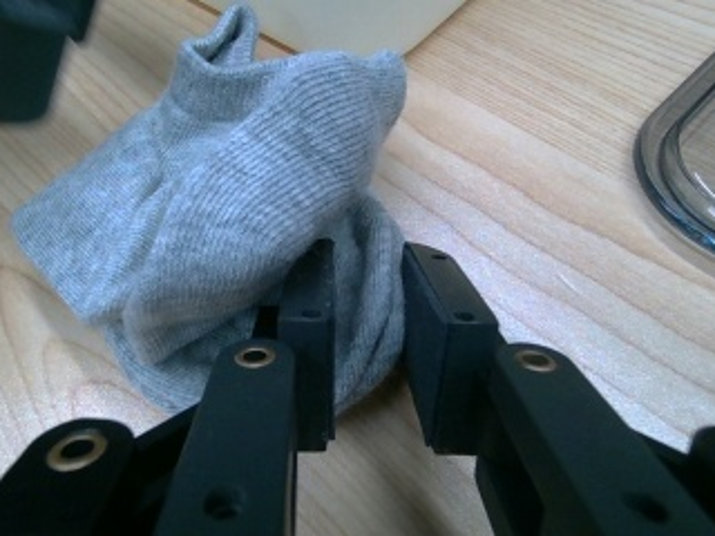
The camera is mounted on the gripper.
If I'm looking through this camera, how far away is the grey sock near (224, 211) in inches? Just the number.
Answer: 3.1
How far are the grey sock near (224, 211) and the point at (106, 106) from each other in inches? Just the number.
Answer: 4.2
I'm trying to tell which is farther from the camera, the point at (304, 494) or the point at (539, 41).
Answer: point at (539, 41)
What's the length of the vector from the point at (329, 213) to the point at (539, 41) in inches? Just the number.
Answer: 4.5
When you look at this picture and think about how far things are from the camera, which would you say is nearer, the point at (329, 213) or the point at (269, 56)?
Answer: point at (329, 213)
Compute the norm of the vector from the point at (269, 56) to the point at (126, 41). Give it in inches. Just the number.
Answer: 2.2
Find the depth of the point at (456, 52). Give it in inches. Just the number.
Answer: 6.2
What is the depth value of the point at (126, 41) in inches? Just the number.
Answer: 6.7
